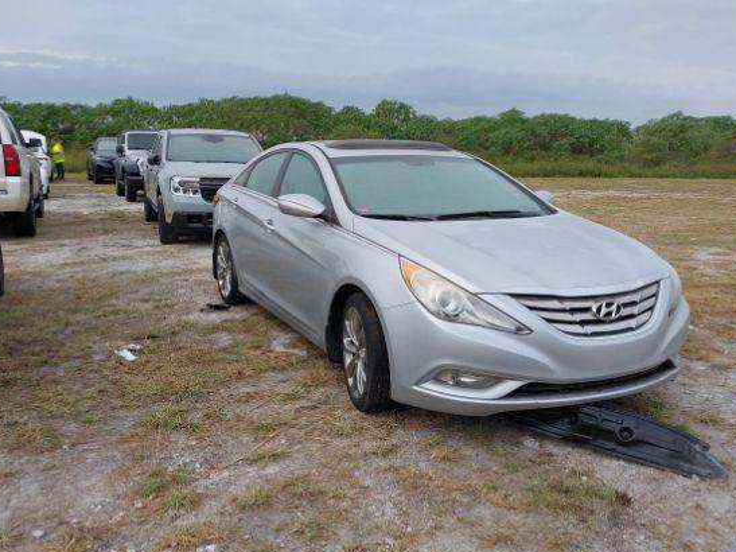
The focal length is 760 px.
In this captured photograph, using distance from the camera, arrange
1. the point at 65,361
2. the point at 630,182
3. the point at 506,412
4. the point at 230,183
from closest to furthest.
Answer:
the point at 506,412 < the point at 65,361 < the point at 230,183 < the point at 630,182

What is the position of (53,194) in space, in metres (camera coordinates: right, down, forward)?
(-8.27, -2.14, 20.31)

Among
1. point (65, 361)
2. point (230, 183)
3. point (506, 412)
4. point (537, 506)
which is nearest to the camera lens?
point (537, 506)

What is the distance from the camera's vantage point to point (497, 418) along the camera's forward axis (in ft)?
13.9

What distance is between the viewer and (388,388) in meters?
4.14

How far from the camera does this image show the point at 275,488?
11.5ft

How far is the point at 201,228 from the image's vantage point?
10.7 meters

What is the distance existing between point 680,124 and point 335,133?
101 ft

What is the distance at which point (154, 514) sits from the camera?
328 centimetres

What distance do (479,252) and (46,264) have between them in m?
6.88

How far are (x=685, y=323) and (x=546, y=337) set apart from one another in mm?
1161

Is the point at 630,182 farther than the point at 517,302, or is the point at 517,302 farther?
the point at 630,182

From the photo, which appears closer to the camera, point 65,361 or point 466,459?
point 466,459

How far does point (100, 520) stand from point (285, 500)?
30.9 inches

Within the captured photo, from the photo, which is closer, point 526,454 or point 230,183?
point 526,454

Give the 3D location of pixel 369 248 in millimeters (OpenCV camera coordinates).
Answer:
(8, -156, 4318)

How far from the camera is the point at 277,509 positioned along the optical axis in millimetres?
3318

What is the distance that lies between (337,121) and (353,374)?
178 ft

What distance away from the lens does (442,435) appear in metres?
4.05

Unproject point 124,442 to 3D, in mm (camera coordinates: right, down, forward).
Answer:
(-1279, 874, 4026)

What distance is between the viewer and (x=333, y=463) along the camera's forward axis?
3760mm

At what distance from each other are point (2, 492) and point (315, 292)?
209 centimetres

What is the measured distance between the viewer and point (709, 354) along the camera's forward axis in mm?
5548
